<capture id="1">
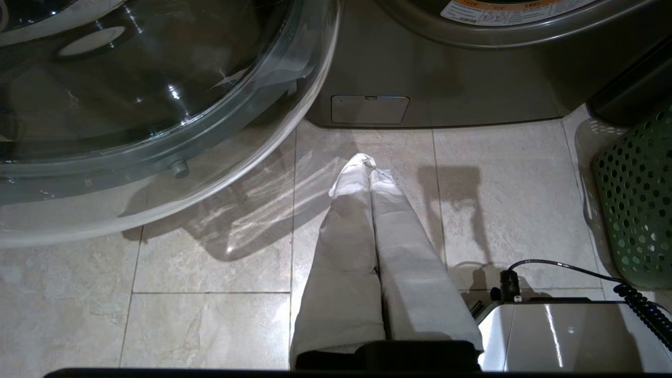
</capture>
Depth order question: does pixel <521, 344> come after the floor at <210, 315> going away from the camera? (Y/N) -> N.
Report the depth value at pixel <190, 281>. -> 72.7 centimeters.
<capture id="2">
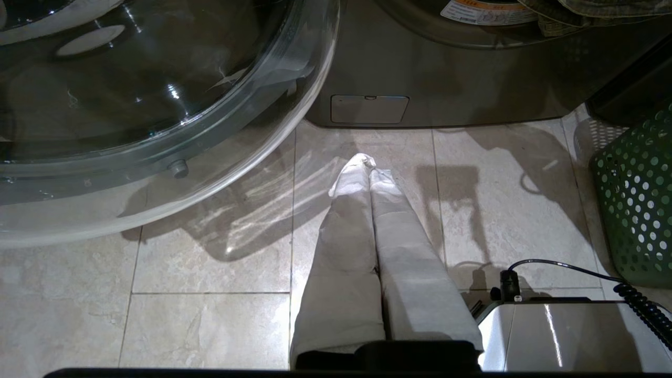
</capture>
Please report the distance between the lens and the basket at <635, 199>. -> 66.7 centimeters.
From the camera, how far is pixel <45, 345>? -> 68.8 centimeters.
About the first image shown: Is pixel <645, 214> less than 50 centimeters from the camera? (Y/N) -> N.
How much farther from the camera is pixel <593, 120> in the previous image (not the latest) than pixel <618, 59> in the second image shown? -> 20.9 centimeters.
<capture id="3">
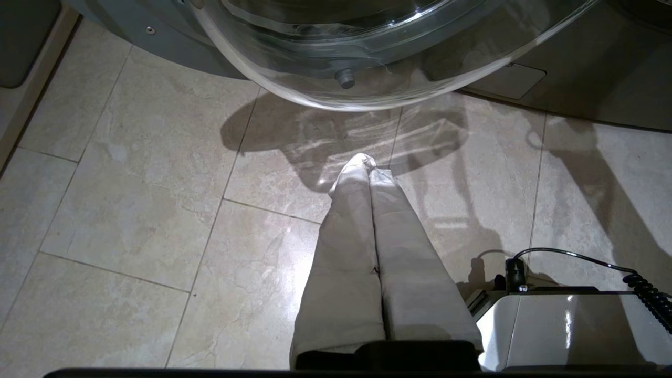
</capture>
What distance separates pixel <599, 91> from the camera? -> 67.8 centimeters.
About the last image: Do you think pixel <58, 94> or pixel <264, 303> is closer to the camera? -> Pixel <264, 303>.
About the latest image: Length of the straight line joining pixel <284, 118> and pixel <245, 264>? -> 33.7 centimeters.
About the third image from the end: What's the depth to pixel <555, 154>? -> 82.3 centimeters.
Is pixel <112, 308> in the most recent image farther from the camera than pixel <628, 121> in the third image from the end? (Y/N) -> N.
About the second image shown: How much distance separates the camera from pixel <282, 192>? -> 79.0 centimeters.
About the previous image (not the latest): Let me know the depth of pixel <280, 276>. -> 73.1 centimeters.
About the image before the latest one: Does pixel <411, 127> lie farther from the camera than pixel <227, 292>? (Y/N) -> Y.
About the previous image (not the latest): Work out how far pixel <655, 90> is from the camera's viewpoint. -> 72.4 centimeters.
